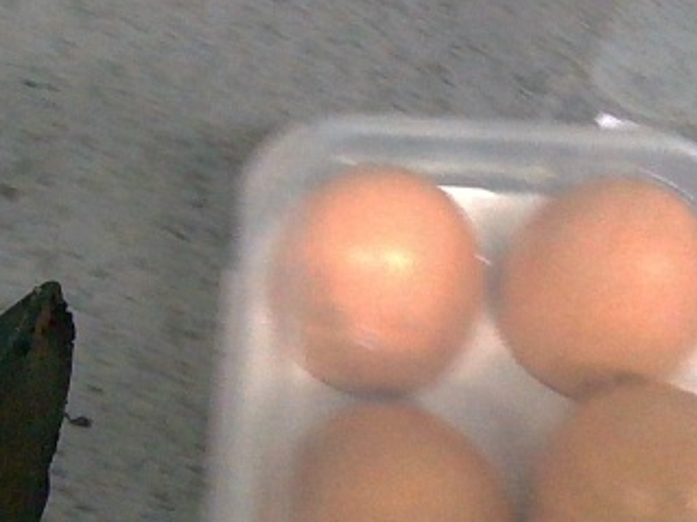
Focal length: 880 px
Operator: Would a 8 centimetres slot accommodate the smooth orange-brown egg at pixel (376, 267) widthwise? (yes/no)
Robot: Yes
Operator: I want to know how far the smooth orange-brown egg at pixel (376, 267) is from the camera. In centimetres, please.
Robot: 15 centimetres
